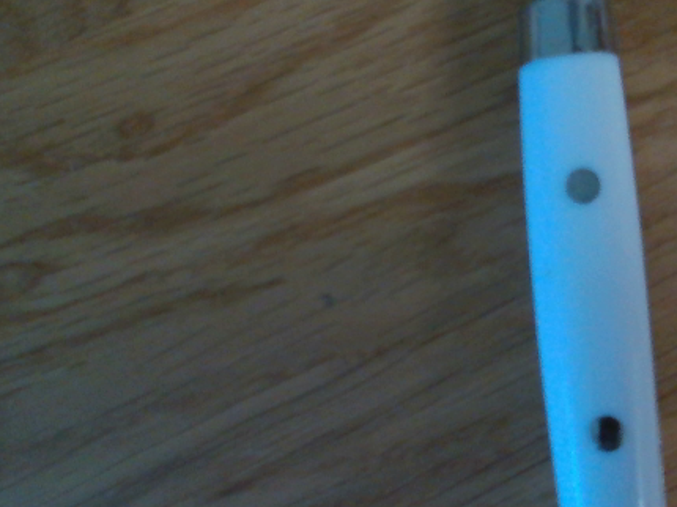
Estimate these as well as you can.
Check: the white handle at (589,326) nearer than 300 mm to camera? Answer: yes
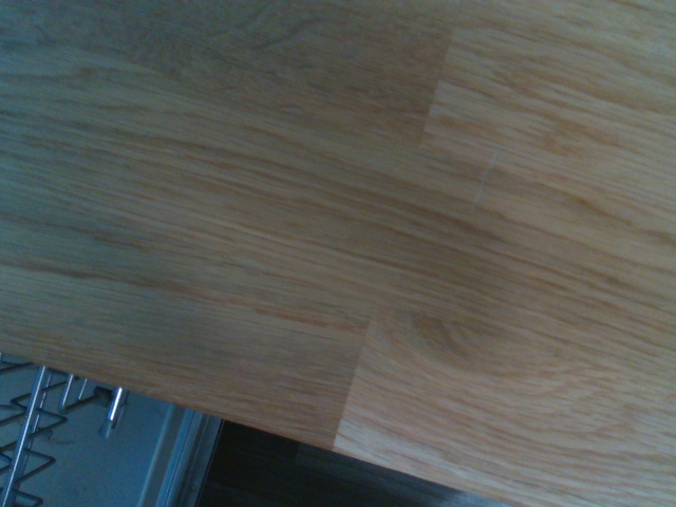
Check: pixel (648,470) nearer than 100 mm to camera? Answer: no
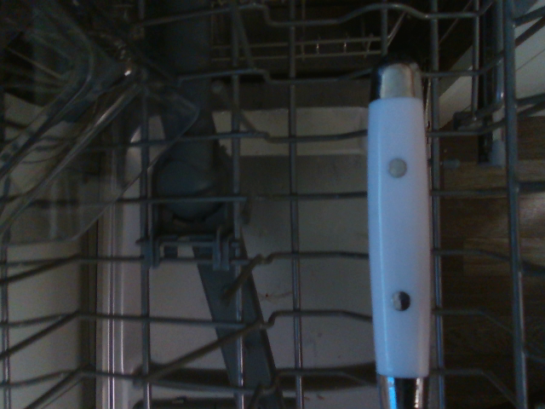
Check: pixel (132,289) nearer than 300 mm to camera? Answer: no
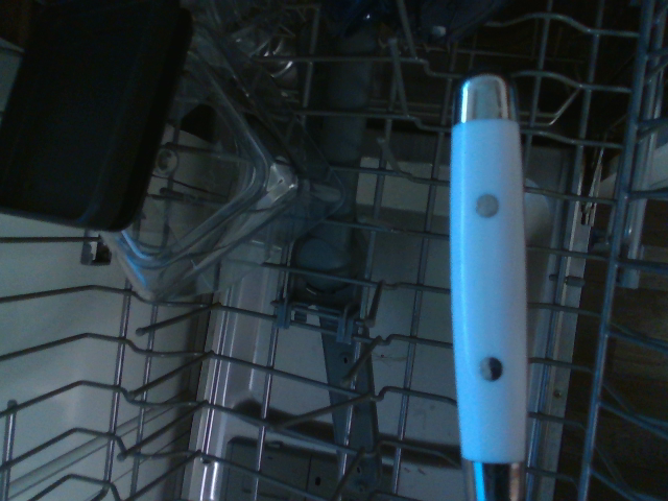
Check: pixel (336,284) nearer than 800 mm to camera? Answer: yes
